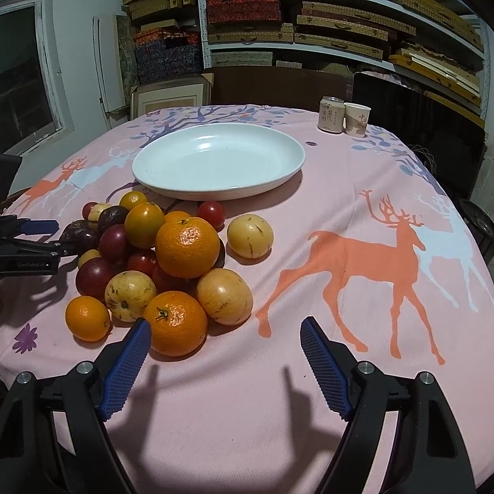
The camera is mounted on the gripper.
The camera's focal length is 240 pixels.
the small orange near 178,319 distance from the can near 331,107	56.8 centimeters
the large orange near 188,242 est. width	4.5 centimeters
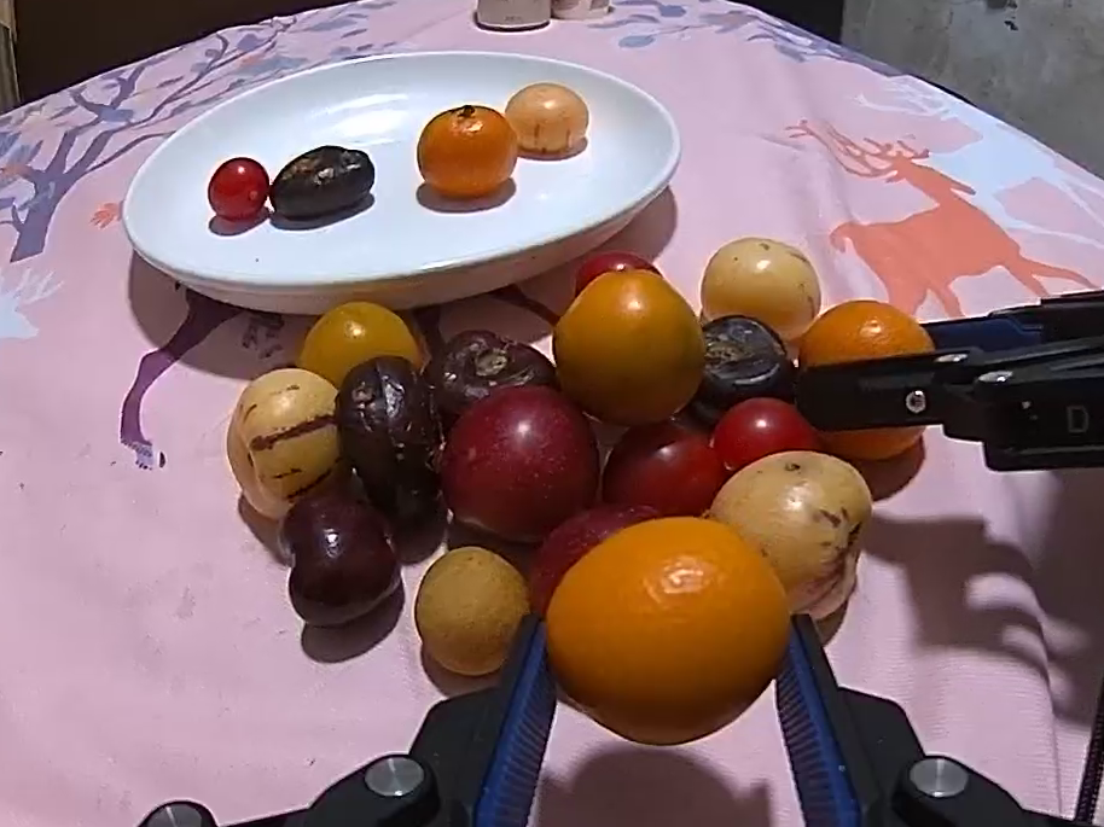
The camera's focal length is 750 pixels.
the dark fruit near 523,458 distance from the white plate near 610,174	20.9 centimeters
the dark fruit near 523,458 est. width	3.6 centimeters
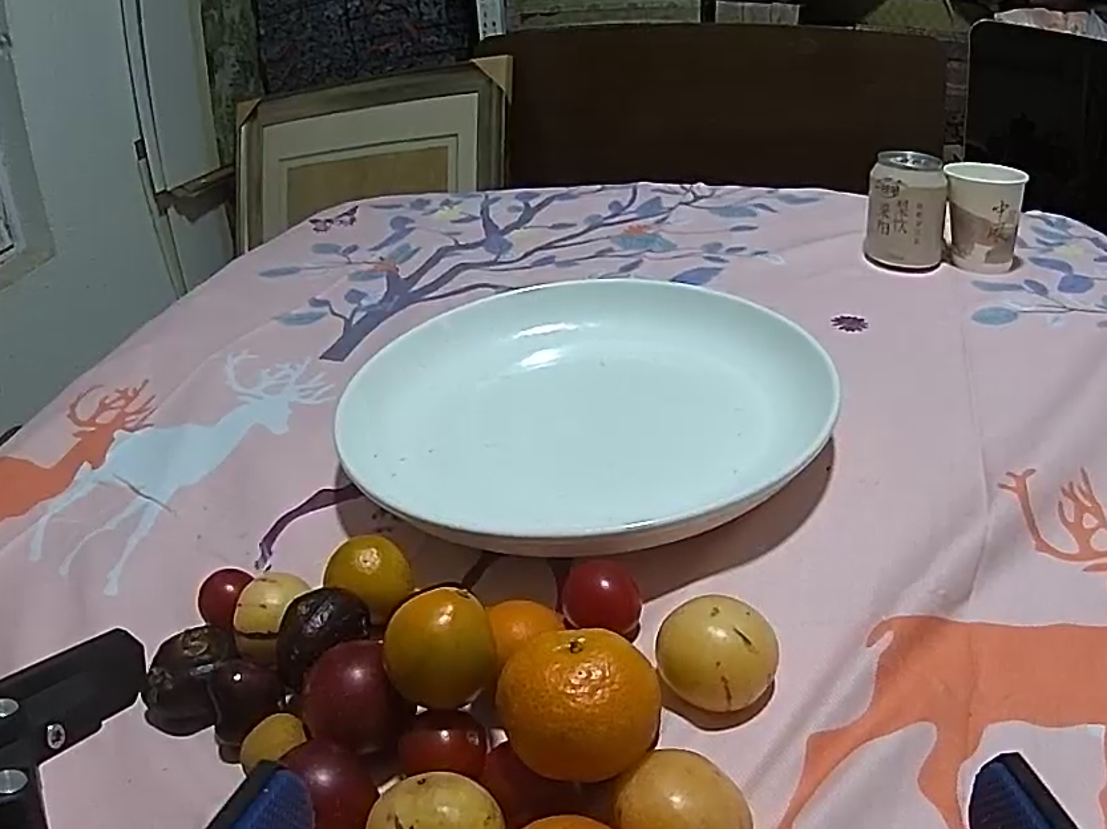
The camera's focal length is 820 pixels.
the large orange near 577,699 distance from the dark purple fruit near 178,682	17.1 centimeters
